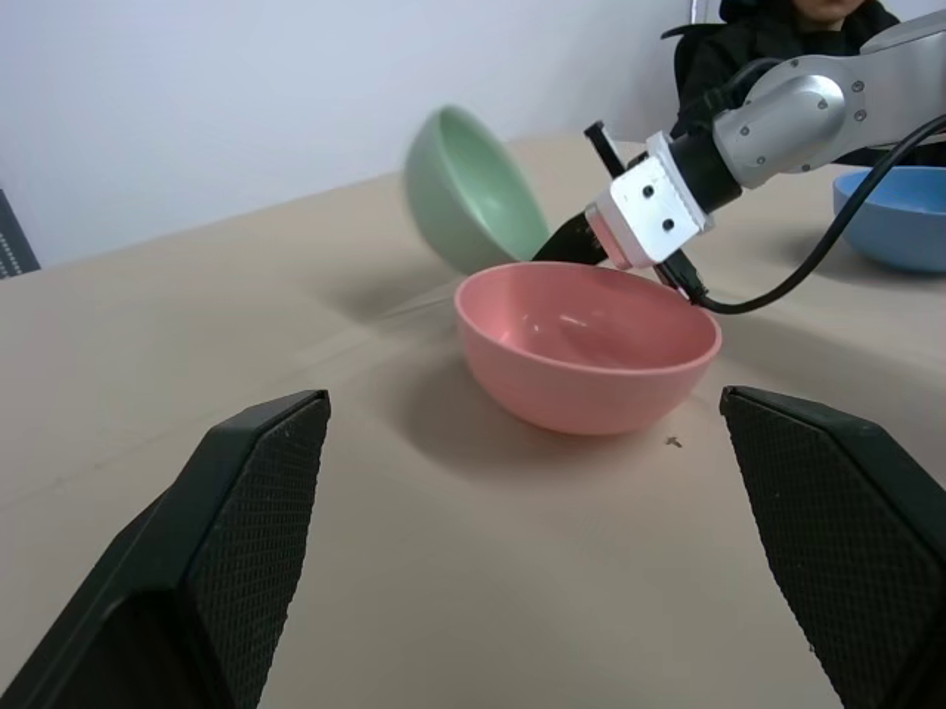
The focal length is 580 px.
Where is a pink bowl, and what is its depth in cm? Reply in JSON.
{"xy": [589, 350], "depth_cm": 34.7}
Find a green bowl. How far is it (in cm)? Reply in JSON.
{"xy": [470, 222], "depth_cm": 35.4}
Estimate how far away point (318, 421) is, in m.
0.096
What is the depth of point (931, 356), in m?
0.341
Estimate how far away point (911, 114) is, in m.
0.285
